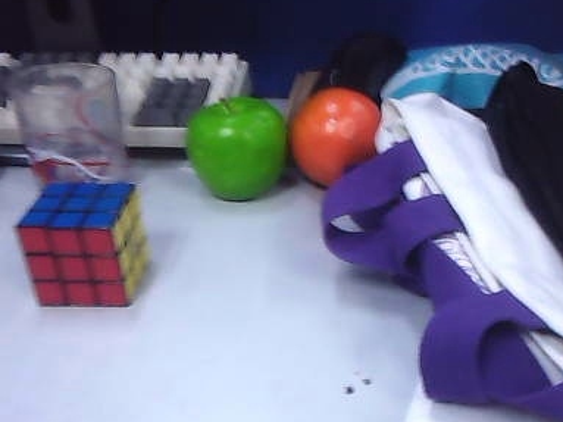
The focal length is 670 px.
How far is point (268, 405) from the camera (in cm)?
34.2
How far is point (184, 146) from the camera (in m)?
0.57
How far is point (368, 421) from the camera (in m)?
0.33
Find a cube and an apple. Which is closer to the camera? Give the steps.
Cube: at (83, 240), depth ≈ 38.7 cm
Apple: at (237, 137), depth ≈ 49.0 cm
Compare the depths: 38.7 < 49.0
Closer to the camera: cube
